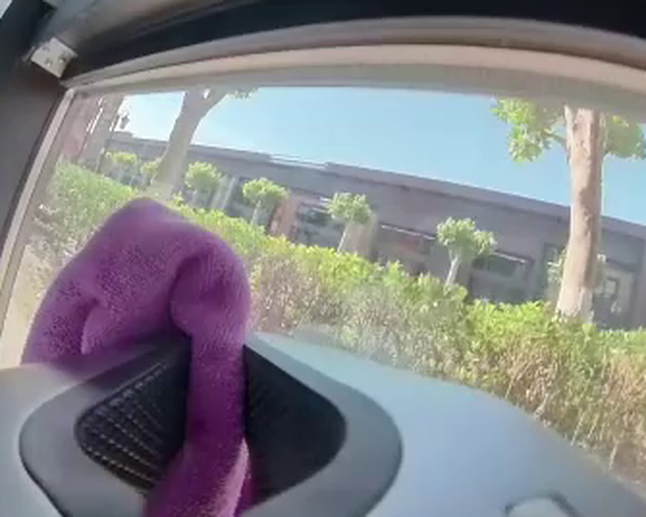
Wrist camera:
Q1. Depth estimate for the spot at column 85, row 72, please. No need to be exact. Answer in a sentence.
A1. I'd estimate 19 cm.

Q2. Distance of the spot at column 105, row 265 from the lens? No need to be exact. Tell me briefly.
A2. 8 cm from the camera.

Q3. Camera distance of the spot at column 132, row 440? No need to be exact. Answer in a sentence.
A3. It's roughly 7 cm from the lens.

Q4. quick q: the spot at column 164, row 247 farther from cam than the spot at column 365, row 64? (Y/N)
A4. N

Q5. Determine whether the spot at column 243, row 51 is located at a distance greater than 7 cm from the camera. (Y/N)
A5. Y

